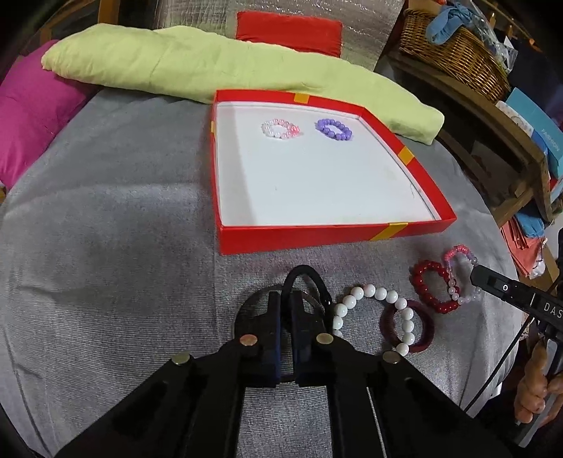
> Is point (288, 229) farther from the camera than point (214, 227), or is it the other way around?
point (214, 227)
> Is point (203, 88) farther from the camera than point (393, 111), or is it the other way around?
point (393, 111)
> Is point (241, 141) farther from the camera than point (96, 213), or is it the other way around?
point (241, 141)
> What is the depth value of point (282, 194)? [cm] Number only.
18.5
